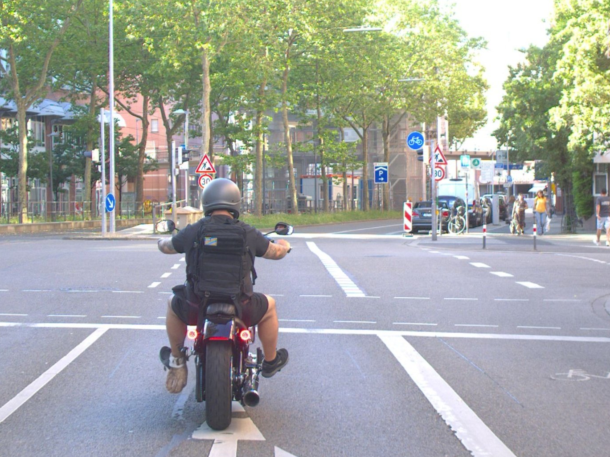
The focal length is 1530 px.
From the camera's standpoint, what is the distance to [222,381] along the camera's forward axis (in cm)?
907

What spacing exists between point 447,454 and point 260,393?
1.26 metres

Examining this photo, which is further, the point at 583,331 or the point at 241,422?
the point at 583,331

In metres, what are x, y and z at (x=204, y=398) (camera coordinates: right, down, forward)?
(-0.60, 1.01, 9.09)

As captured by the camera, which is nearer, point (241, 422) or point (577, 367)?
point (241, 422)

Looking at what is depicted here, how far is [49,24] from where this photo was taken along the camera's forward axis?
71.1m

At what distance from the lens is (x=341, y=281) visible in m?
24.6

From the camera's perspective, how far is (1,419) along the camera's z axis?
10.1 metres

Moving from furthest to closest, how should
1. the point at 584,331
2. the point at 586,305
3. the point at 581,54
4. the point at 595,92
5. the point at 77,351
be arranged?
1. the point at 581,54
2. the point at 595,92
3. the point at 586,305
4. the point at 584,331
5. the point at 77,351

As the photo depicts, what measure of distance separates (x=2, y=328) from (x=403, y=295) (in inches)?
270

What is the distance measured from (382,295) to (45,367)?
9.30 meters

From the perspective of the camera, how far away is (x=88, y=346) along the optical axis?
48.8 ft

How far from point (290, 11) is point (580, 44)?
22328 millimetres

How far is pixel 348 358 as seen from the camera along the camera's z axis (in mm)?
14002

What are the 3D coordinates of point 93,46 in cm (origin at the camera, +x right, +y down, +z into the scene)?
(-1091, -932, 7854)

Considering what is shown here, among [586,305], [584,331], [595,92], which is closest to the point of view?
[584,331]

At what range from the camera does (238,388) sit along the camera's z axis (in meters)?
9.07

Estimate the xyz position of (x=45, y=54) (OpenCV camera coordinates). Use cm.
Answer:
(-1260, -837, 7388)

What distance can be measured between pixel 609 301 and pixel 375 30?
60231 mm

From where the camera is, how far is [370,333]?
52.9ft

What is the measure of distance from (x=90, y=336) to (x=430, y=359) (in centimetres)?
386

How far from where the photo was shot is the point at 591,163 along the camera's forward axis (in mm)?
58197
